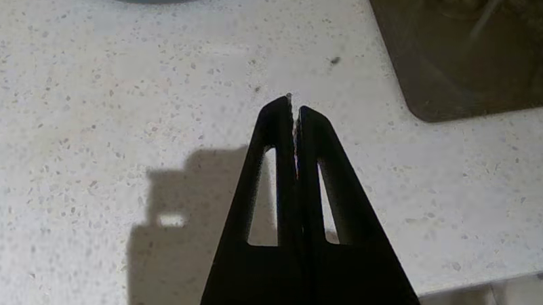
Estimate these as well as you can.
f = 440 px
> Is point <523, 152> out past 30 inches from the camera?
nope
> Judging from the image, how far is point <541, 47> from point <24, 175> (inches)? A rough figure will do.
approximately 25 inches
> If I'm looking through this camera, how far away is point <167, 85> (inches)? A rough figure will do.
approximately 11 inches
> Checking: how far is point <103, 122> from point <167, 85> (inches)? A rough figure will do.
approximately 2 inches
> So how far is point <307, 44> from point <523, 152> (inches)? A rough figure will do.
approximately 6 inches
> Which is nearest the camera out of point <103, 122> and point <541, 47>?
point <103, 122>
> How far does the camera sit from point <203, 187> (inches)? A rough figure will do.
approximately 10 inches
